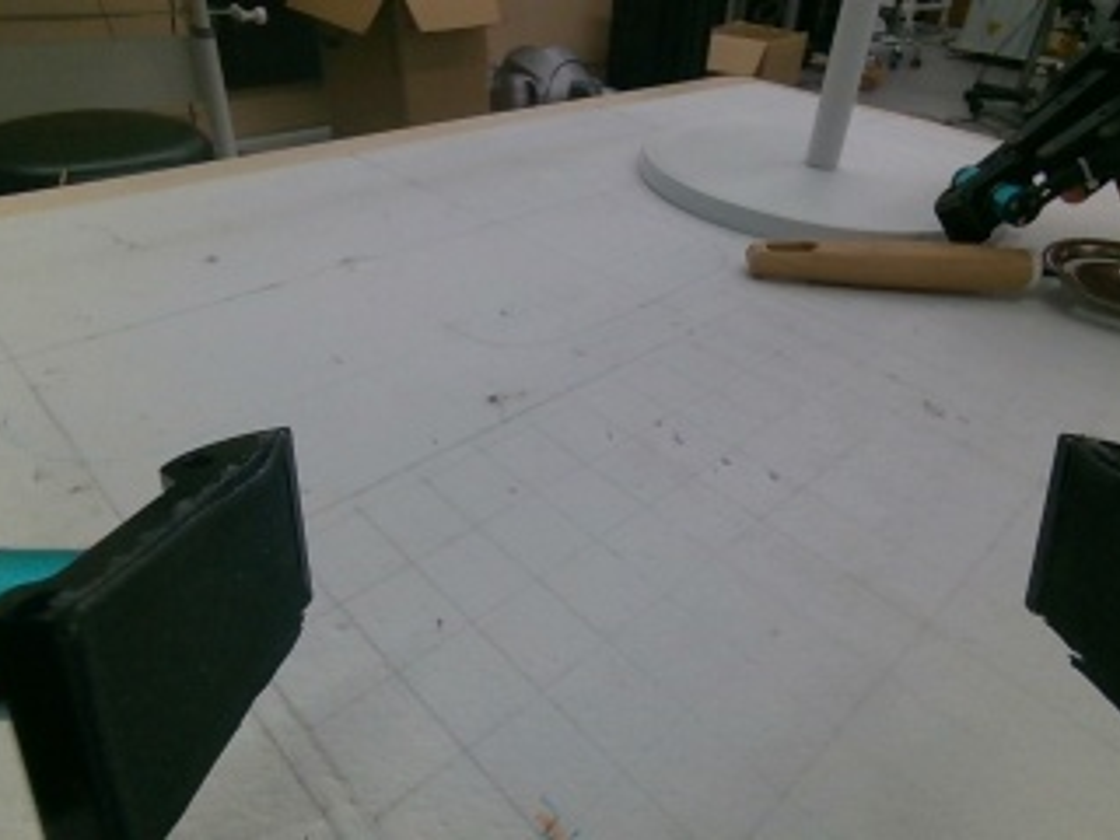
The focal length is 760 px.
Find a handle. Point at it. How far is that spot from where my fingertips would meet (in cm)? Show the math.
Where the fingertips would meet: at (656, 470), depth ≈ 11.4 cm
Handle: at (883, 264), depth ≈ 33.1 cm
Ahead = object depth - fingertip depth = 33.1 - 11.4 = 21.7 cm
Right of the fingertips ≈ 11.8 cm
Down from the fingertips ≈ -7.6 cm
Total distance = √(ahead² + right² + down²) = √(21.7² + 11.8² + (-7.6)²) = 25.8 cm
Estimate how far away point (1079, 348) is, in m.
0.309
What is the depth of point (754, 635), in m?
0.173
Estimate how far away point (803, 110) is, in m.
0.618
